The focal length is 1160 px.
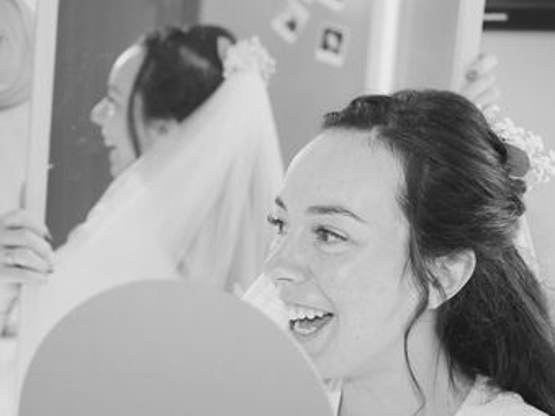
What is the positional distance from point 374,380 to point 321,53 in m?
0.59

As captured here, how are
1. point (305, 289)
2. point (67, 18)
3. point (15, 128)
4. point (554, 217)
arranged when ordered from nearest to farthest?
point (305, 289)
point (67, 18)
point (15, 128)
point (554, 217)

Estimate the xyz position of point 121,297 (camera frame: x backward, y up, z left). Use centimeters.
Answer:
(-82, -6, 11)

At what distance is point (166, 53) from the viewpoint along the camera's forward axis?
1.63m

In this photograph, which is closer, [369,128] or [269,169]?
[369,128]

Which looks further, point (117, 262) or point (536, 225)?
point (536, 225)

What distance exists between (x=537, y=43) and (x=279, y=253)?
1267mm

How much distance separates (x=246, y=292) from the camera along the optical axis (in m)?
1.61

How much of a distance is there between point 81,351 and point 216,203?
0.84 metres

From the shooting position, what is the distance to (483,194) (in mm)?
1206

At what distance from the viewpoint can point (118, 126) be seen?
1.61 meters

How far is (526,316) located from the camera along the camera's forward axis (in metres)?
1.27

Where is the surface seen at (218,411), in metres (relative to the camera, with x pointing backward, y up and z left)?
(-0.82, -0.14, 0.04)

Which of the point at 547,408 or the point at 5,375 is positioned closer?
the point at 547,408

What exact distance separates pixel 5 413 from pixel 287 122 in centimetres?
72

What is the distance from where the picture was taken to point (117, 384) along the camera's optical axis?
0.83 meters

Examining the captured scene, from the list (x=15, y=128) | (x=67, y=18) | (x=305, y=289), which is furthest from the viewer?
(x=15, y=128)

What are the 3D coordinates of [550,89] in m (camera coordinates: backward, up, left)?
(-2.27, 0.23, -0.53)

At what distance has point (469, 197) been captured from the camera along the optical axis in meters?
1.20

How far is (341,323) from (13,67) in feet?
2.97

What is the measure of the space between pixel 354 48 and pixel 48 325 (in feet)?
1.92

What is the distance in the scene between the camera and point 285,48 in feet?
5.40

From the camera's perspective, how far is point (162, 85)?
1629 millimetres
